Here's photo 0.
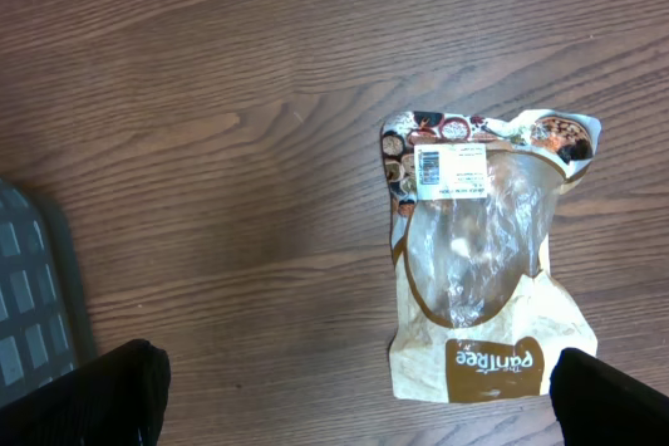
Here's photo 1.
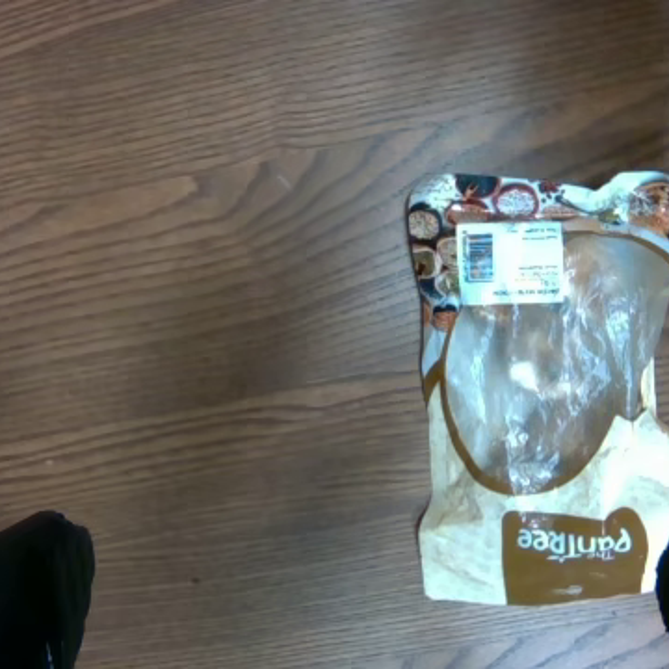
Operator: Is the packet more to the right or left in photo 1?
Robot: right
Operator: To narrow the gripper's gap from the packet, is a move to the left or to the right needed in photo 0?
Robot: right
